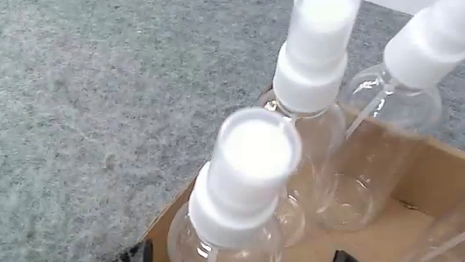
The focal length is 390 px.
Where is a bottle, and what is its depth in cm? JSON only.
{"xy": [389, 102], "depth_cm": 16.6}
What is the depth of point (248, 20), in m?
0.361
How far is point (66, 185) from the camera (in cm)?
27.0
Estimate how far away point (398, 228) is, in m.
0.236
